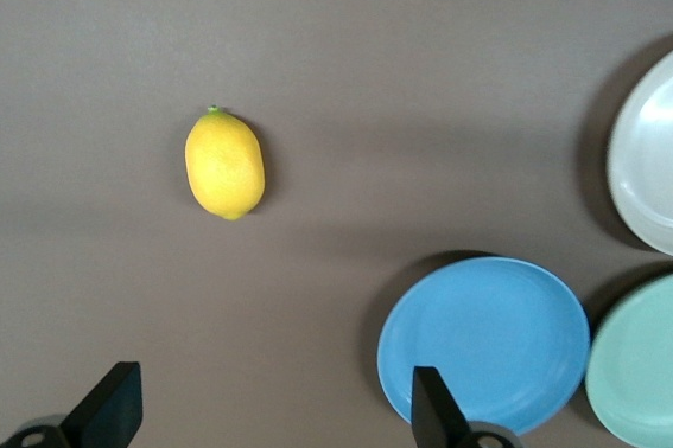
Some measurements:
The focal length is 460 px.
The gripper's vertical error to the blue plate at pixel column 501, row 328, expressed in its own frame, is 2.9 in down.
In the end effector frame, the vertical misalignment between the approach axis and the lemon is 3.7 in up.
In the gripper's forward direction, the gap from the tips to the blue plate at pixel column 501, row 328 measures 10.8 in.
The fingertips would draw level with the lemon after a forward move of 7.8 in.
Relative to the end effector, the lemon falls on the left.
